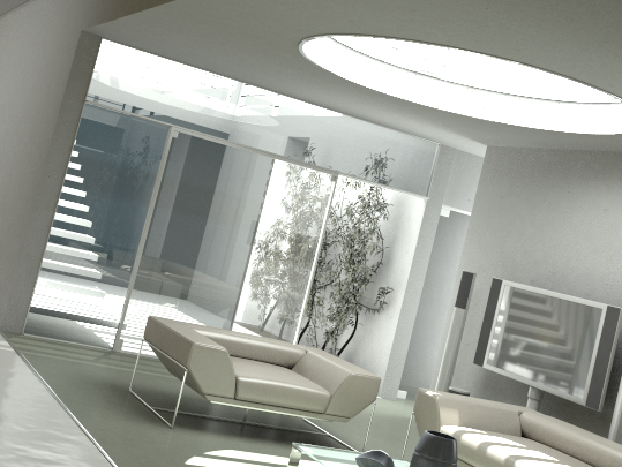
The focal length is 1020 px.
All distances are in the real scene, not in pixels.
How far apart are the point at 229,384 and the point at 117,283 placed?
9.09ft

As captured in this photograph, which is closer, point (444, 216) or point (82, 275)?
point (82, 275)

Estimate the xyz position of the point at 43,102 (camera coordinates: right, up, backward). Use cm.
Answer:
(-255, 125, -967)

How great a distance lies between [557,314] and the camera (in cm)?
821

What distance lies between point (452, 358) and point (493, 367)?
58 centimetres

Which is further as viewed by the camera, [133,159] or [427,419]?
[133,159]

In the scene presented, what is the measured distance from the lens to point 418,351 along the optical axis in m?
11.0

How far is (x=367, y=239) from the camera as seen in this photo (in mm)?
10874

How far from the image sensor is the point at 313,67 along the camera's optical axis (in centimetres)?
786

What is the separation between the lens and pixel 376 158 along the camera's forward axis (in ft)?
34.0

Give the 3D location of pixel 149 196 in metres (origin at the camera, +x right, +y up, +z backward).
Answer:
(-1.48, 0.34, -9.37)

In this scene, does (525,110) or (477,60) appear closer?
(477,60)

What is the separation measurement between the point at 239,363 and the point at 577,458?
2391 millimetres

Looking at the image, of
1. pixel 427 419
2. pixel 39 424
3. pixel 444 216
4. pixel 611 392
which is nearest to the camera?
pixel 39 424

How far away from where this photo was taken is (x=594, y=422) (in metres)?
7.94

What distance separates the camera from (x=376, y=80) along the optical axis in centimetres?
815

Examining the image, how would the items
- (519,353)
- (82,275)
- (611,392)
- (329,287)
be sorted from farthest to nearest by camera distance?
(329,287) > (82,275) > (519,353) > (611,392)

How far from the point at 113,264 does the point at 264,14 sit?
372 cm

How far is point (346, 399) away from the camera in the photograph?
24.0ft

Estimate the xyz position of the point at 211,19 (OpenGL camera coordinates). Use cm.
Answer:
(-68, 146, -690)

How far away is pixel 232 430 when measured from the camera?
719 centimetres

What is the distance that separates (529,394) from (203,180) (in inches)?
138

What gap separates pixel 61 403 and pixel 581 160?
15.4ft
